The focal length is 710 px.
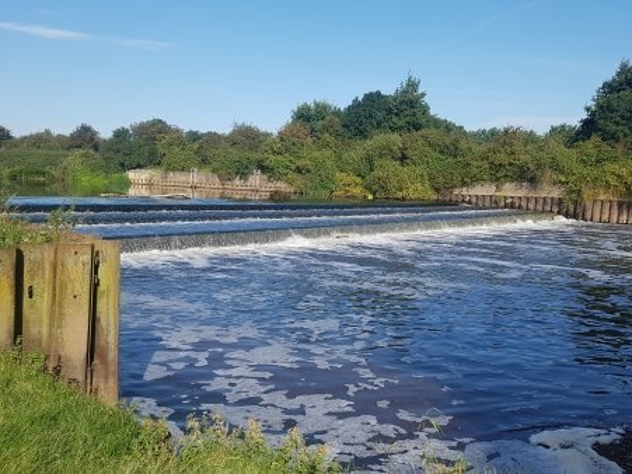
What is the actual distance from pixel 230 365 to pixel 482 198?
49752 mm

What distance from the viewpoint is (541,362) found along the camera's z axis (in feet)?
35.2

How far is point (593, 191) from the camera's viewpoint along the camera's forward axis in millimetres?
51065

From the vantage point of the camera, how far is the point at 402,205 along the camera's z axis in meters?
47.1

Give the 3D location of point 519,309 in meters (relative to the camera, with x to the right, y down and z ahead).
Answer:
(4.39, 1.56, 15.05)

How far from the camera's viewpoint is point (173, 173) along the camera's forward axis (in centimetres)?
7880

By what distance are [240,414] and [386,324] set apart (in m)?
5.45

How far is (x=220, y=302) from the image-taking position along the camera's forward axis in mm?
14337

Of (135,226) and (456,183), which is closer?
(135,226)

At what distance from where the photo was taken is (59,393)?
6.00 meters

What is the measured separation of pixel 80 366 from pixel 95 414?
47.0 inches

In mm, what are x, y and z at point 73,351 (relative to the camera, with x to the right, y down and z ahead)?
(-2297, 1084, 6823)

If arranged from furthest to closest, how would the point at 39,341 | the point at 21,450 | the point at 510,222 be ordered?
1. the point at 510,222
2. the point at 39,341
3. the point at 21,450

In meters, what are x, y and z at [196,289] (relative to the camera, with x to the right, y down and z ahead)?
(-2.58, 1.14, 15.50)

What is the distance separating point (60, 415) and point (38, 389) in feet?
1.93

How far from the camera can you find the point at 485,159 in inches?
2436

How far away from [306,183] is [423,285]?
4902cm

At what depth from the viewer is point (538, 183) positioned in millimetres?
58439

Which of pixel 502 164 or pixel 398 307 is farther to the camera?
pixel 502 164

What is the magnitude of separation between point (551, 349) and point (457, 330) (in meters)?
1.82

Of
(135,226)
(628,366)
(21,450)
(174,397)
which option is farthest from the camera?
(135,226)

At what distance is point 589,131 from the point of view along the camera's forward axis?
77.3 m

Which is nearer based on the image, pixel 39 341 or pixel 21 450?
pixel 21 450
